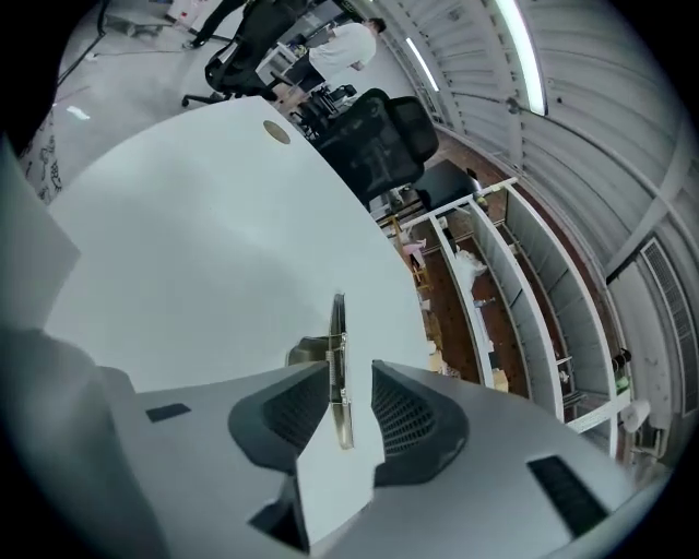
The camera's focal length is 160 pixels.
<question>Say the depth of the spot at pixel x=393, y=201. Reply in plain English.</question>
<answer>Somewhere near 244.3cm.</answer>
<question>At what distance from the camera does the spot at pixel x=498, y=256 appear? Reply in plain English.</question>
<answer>Maybe 118.8cm.</answer>
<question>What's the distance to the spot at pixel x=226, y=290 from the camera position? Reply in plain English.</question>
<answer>Estimated at 11.2cm.</answer>
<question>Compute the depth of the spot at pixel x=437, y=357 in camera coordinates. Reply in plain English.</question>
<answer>108.3cm from the camera.</answer>
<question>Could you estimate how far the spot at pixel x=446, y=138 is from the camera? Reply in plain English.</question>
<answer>The depth is 294.2cm.</answer>
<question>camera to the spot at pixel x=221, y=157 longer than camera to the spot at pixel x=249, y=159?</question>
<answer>no</answer>
